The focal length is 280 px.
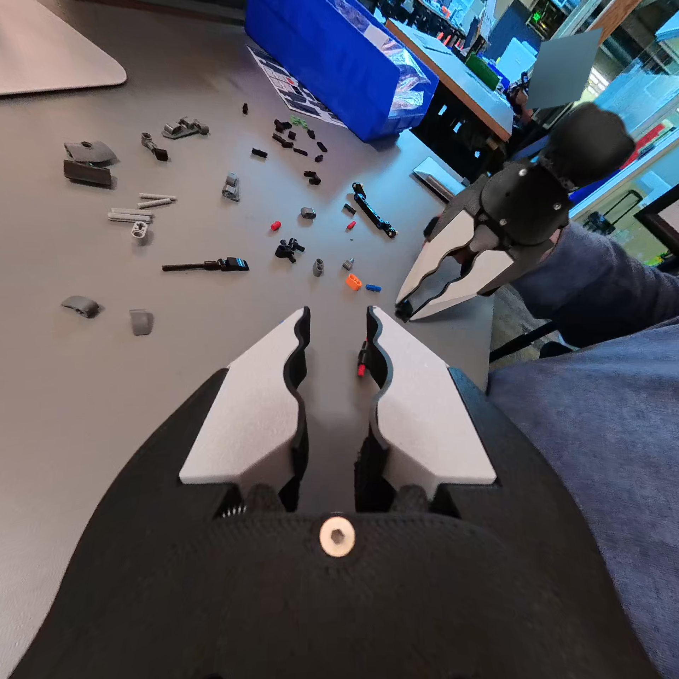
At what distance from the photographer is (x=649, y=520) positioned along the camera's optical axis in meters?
0.146

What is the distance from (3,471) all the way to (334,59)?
579mm

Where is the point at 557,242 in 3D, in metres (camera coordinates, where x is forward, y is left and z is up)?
(0.321, -0.246, 0.110)

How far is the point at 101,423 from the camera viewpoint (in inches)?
5.38

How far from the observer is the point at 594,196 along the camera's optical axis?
10.865 feet

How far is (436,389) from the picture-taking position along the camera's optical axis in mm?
84

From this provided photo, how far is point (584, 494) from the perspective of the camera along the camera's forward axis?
0.566 ft

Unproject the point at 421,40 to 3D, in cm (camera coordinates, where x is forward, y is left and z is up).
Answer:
(146.3, -42.2, 153.8)

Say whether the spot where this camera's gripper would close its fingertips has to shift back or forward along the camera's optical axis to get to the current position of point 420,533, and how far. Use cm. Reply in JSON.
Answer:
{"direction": "back", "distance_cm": 10.2}

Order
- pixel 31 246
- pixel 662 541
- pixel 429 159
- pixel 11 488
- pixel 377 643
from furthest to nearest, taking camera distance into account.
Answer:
pixel 429 159 → pixel 31 246 → pixel 662 541 → pixel 11 488 → pixel 377 643

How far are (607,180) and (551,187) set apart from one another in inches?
185.32

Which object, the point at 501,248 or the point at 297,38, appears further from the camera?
the point at 297,38

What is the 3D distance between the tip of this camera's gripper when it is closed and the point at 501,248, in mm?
193

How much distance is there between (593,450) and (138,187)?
14.58 inches

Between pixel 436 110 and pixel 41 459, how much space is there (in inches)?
74.32

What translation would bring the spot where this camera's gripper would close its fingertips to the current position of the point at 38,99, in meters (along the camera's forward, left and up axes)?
(0.060, 0.224, 0.163)

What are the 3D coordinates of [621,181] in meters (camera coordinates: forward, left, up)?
(3.079, -3.044, 1.703)

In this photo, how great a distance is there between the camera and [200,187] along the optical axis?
0.804 ft

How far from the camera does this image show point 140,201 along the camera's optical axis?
210mm

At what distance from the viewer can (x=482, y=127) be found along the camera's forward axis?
1398 mm

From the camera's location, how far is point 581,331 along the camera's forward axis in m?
0.381

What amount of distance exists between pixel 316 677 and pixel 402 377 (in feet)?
0.214

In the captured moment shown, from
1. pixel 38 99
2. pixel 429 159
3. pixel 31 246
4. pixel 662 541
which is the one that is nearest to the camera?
pixel 662 541

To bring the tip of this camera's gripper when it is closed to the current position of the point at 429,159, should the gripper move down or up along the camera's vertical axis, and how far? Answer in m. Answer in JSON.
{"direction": "up", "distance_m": 0.339}

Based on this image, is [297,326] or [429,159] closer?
[297,326]

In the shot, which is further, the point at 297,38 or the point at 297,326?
the point at 297,38

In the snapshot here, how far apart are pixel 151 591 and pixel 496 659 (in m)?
0.050
